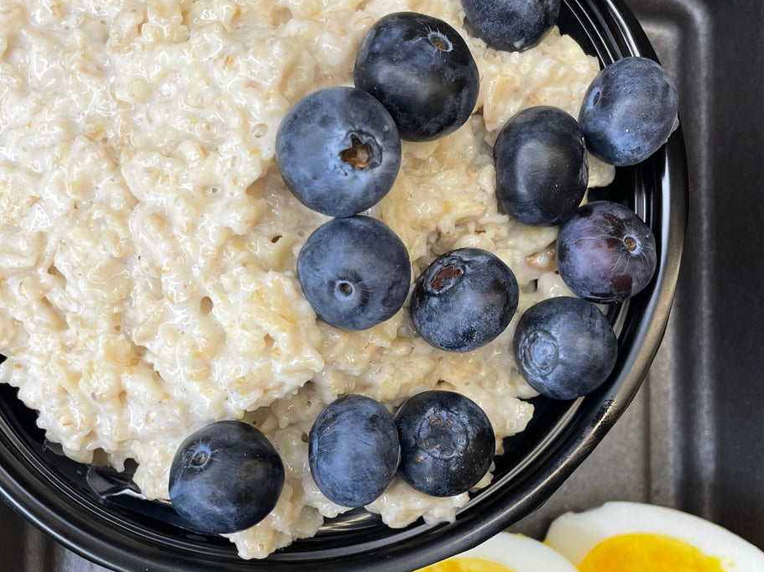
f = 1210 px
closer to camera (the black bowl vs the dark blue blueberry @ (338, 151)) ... the dark blue blueberry
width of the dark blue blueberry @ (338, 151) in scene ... 2.0 cm
